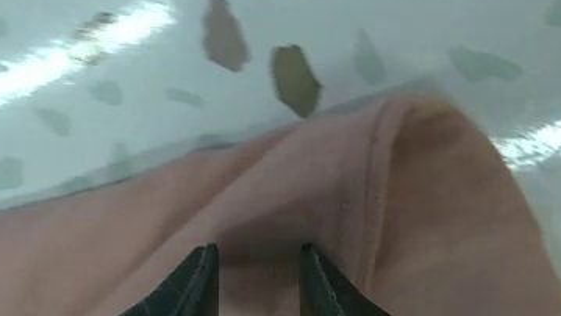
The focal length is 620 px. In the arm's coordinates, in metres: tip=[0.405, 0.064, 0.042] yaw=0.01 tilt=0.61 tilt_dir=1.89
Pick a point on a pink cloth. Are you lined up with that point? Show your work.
Pink cloth: at (397, 185)
Spot straight below the gripper: (265, 245)
Error right in the picture ≈ 0.033 m
Error up in the picture ≈ 0.014 m
Picture right, in the arm's axes = (cos(yaw), sin(yaw)) = (cos(0.01), sin(0.01)) = (1.000, 0.010)
Picture up, in the arm's axes = (-sin(yaw), cos(yaw)) = (-0.010, 1.000)
Move = error right × picture right + error up × picture up = 0.033 × (1.000, 0.010) + 0.014 × (-0.010, 1.000) = (0.033, 0.014) m
Goal = tip + move = (0.405, 0.064) + (0.033, 0.014) = (0.438, 0.078) m
Length of the move = √(0.033² + 0.014²) = 0.036 m
Lined up (within 0.02 m)? 0.036 ≥ 0.02, so no
